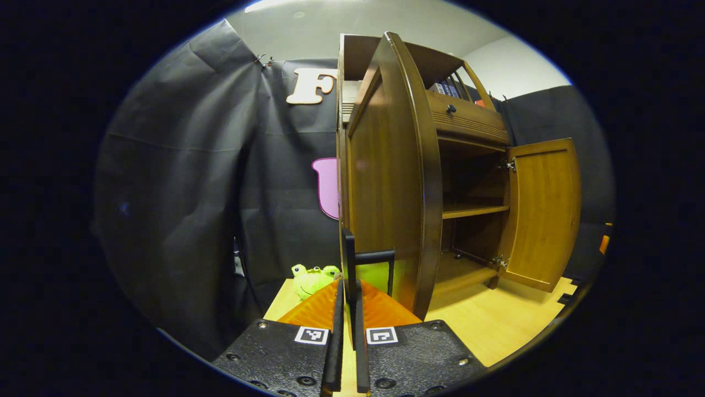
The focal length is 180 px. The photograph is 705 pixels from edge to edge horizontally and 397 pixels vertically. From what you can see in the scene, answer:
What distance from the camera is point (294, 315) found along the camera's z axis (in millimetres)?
80

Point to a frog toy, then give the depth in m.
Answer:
[310, 279], 0.445 m

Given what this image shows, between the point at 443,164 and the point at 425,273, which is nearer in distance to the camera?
the point at 425,273

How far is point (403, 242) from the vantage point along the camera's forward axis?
13.5 centimetres

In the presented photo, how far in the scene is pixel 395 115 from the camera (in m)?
0.133

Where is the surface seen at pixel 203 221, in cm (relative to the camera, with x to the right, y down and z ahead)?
(-39.4, 6.2, 34.4)

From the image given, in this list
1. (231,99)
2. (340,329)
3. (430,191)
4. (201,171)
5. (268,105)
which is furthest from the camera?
(268,105)

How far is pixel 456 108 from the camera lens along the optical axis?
0.354 metres

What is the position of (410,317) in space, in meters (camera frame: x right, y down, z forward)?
(0.035, 0.078, 0.079)

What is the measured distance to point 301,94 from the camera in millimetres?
667

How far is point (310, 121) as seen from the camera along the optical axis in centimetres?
68.3

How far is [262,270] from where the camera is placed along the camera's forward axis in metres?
0.613

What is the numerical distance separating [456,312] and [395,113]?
0.633 metres

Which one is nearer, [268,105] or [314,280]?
[314,280]

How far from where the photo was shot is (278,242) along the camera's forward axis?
0.710m

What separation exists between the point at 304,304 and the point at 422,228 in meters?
0.097

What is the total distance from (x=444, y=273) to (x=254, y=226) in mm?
759

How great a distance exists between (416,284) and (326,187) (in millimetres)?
638
